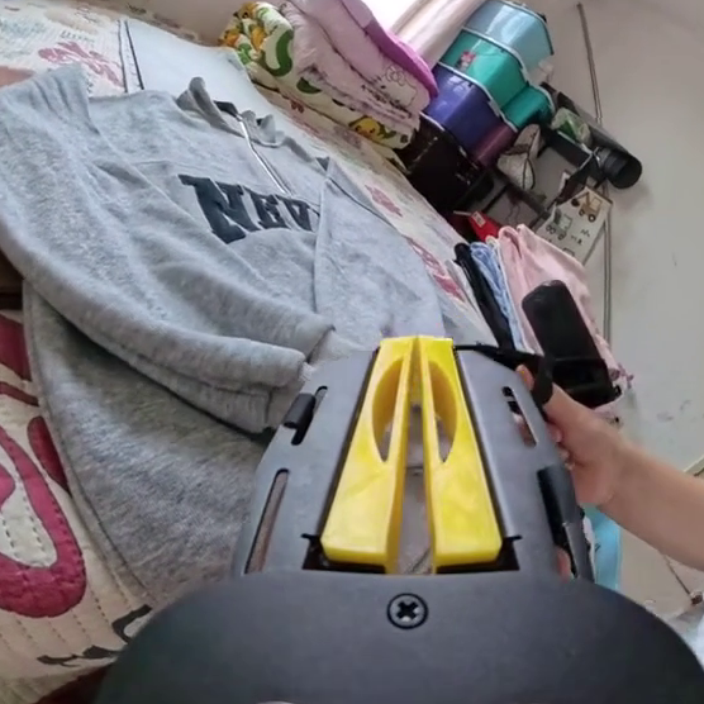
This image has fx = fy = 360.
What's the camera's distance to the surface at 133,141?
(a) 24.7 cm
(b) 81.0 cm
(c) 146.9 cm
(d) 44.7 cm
d
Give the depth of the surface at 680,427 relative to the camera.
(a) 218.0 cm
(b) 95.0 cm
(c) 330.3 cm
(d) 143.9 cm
a
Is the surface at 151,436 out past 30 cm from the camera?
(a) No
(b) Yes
a
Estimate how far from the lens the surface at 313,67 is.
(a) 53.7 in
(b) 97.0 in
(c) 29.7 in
a
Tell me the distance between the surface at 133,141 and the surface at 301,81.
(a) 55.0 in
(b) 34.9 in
a
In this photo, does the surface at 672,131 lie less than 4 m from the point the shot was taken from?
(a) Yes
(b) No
a
